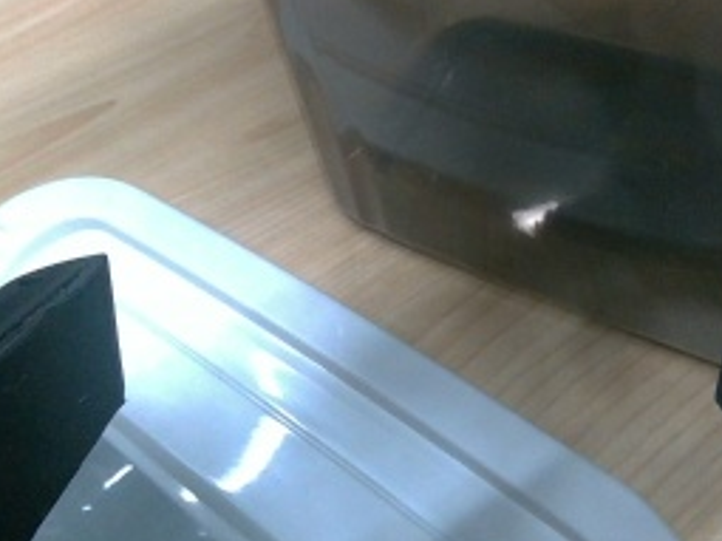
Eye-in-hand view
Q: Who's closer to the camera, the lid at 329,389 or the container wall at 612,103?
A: The container wall
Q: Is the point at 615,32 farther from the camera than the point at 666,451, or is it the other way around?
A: The point at 666,451
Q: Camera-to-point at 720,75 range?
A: About 104 mm
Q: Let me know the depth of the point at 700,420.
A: About 163 mm
